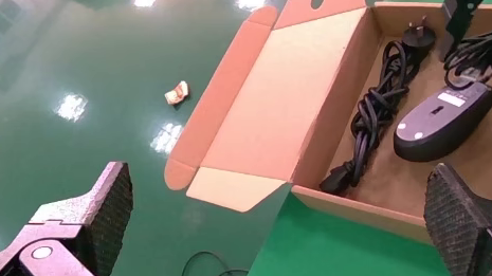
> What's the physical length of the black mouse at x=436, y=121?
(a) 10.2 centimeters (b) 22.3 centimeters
(a) 10.2 centimeters
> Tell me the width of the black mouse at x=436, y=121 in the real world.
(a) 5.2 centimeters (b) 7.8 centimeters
(a) 5.2 centimeters
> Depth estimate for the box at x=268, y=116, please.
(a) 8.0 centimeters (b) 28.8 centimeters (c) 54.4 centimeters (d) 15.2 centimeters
(c) 54.4 centimeters
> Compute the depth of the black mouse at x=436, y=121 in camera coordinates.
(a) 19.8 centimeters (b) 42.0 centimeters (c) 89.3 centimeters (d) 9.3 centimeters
(b) 42.0 centimeters
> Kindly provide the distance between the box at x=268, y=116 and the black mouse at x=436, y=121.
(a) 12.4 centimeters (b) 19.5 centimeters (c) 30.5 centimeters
(b) 19.5 centimeters
